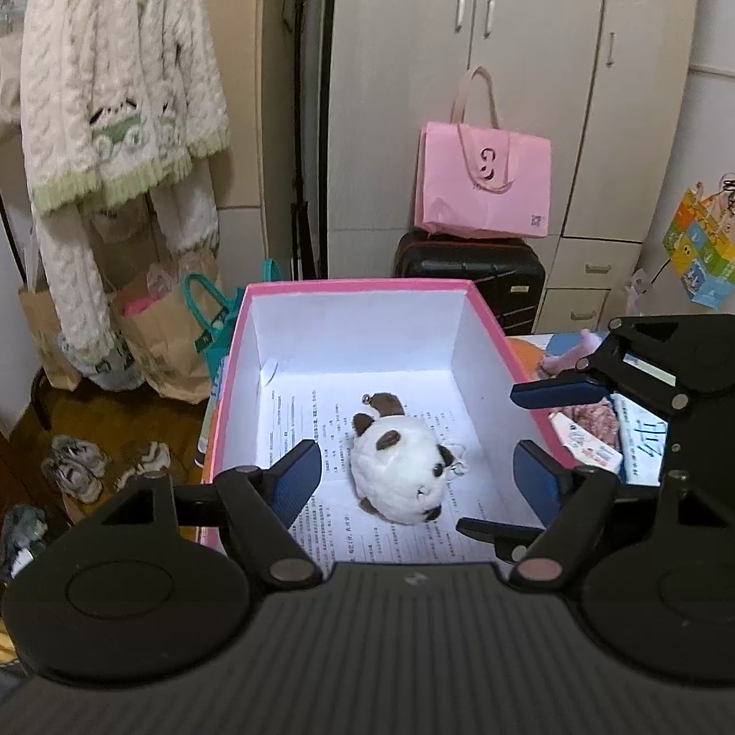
1. Which direction, right or left, would you tug the black case at pixel (507, 271) to get it farther from the middle of the image?
A. left
B. right
B.
2. Imagine wiping the image blank with a sideways stroke beginning at the right border. Does the black case at pixel (507, 271) vanish ahead of the centre point?
A. yes
B. no
A.
